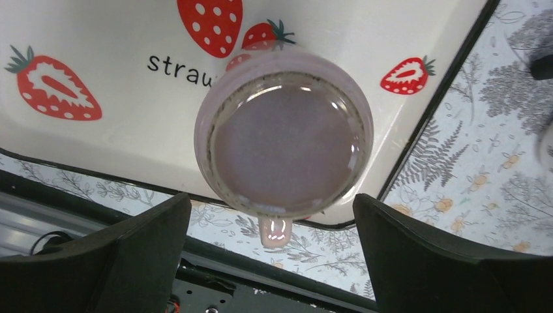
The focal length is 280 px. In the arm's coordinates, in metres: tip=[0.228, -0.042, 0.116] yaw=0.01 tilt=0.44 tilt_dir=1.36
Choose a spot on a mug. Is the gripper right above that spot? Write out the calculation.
Mug: pixel (283, 130)
Where the gripper would land: (273, 194)
Error right in the image: about 0.003 m
Error up in the image: about 0.040 m
Image right, in the arm's axes = (cos(yaw), sin(yaw)) = (cos(0.01), sin(0.01)) = (1.000, 0.010)
Image up, in the arm's axes = (-sin(yaw), cos(yaw)) = (-0.010, 1.000)
Move = error right * image right + error up * image up = 0.003 * (1.000, 0.010) + 0.040 * (-0.010, 1.000) = (0.003, 0.040) m
Goal = tip + move = (0.228, -0.042) + (0.003, 0.040) = (0.231, -0.002) m
Distance to move = sqrt(0.003^2 + 0.040^2) = 0.040 m
Lined up (within 0.02 m)? 0.040 >= 0.02, so no
